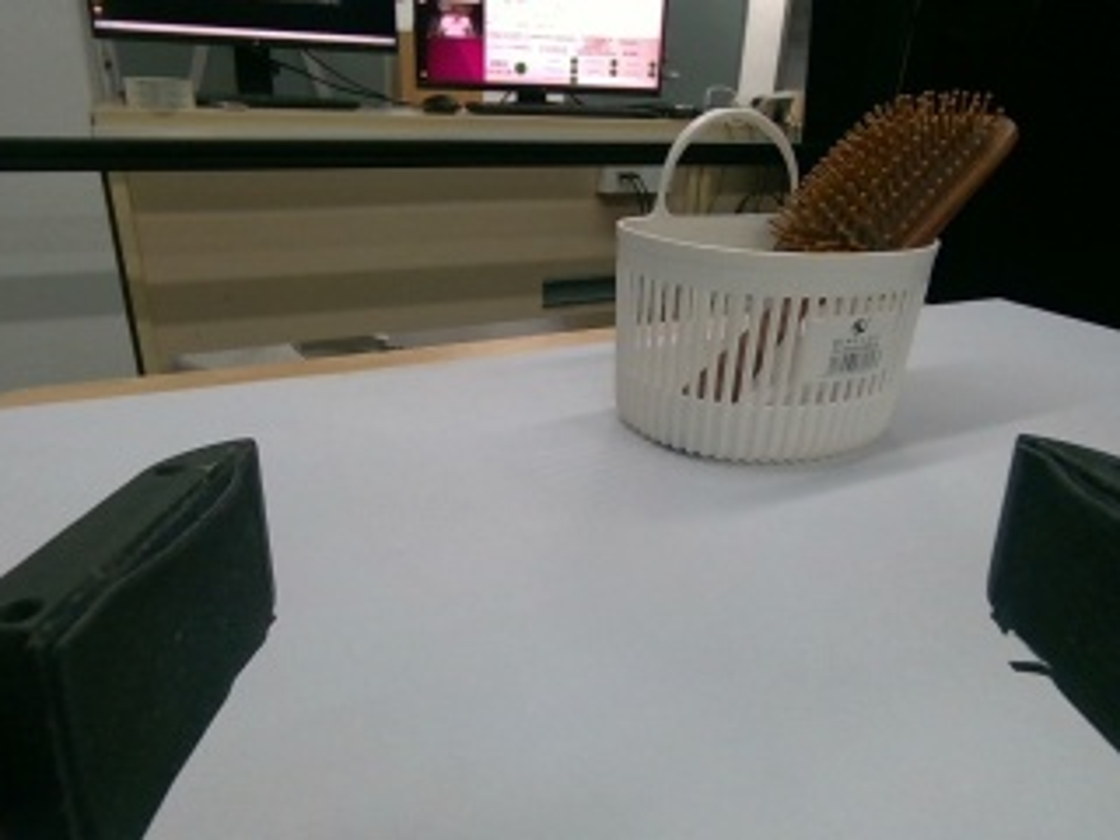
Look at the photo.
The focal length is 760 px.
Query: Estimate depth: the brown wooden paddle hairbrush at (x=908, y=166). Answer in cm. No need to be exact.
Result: 39cm
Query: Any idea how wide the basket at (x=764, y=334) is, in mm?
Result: 97mm
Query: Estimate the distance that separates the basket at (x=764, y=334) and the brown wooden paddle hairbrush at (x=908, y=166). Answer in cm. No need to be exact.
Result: 14cm
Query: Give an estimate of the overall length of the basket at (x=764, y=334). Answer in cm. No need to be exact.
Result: 14cm
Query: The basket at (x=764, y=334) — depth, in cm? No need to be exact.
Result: 33cm
